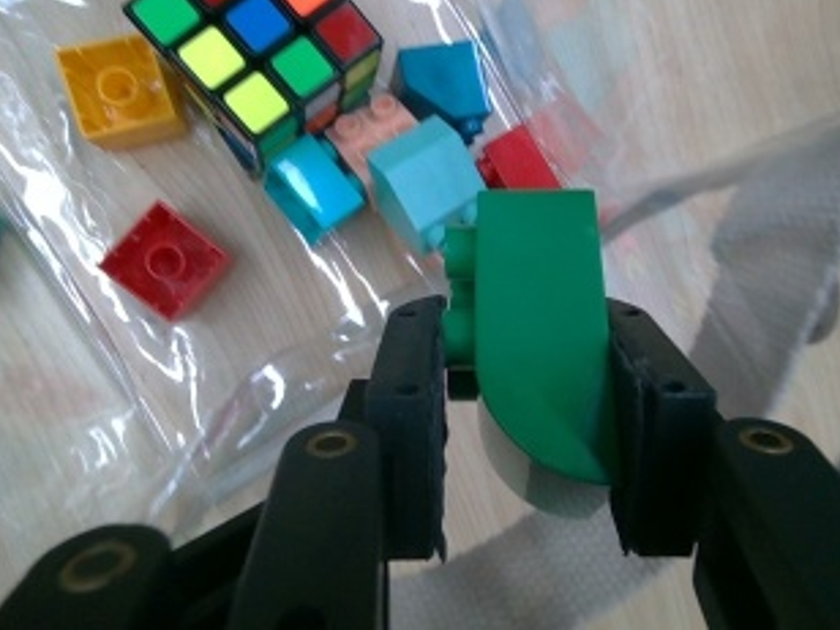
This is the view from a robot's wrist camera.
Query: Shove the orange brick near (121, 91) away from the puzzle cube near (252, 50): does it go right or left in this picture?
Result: Left.
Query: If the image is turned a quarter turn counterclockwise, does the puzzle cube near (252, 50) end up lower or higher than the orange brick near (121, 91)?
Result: Higher.
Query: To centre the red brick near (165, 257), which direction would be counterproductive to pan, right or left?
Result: Right.
